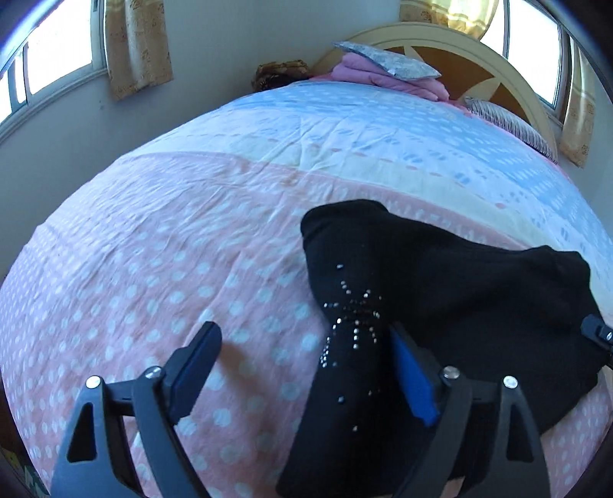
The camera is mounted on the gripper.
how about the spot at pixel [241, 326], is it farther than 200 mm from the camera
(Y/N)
N

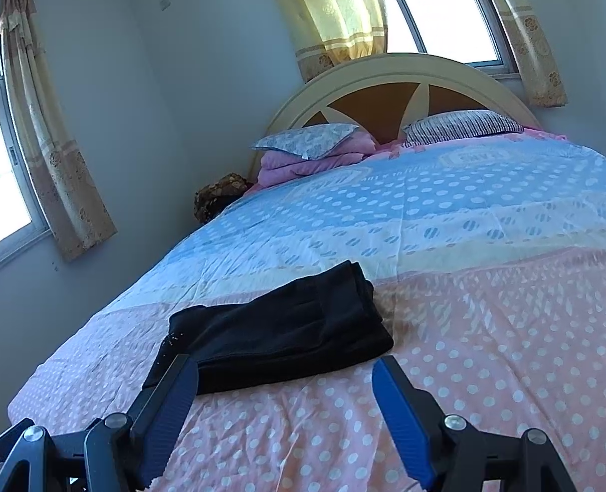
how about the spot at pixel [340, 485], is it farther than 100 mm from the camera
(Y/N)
Y

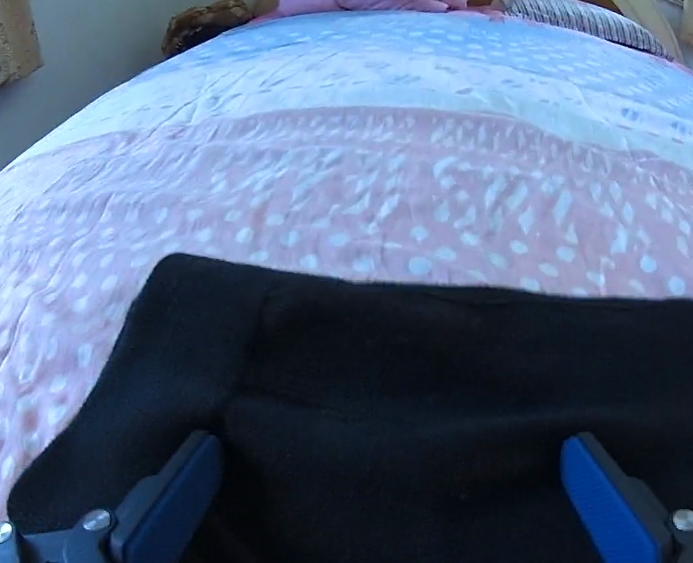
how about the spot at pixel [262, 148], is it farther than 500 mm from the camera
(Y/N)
N

